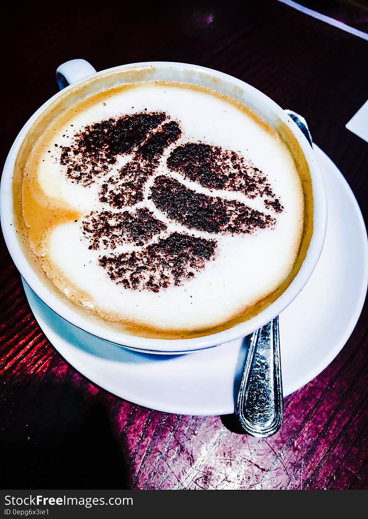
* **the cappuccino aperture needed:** 9.2 centimeters.
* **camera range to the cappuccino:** 17.1 centimeters.
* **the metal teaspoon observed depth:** 16.6 centimeters.
